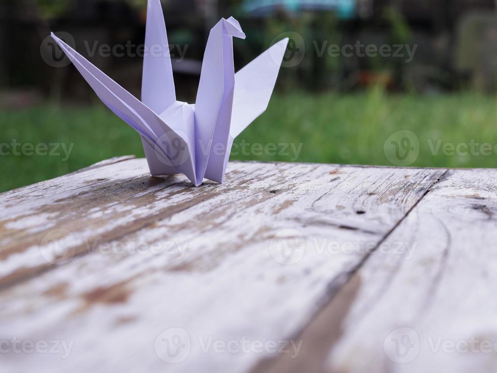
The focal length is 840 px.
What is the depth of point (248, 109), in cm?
40.5
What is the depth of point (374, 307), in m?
0.255
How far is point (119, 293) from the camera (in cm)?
26.2
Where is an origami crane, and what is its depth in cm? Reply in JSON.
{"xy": [184, 120], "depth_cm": 38.2}
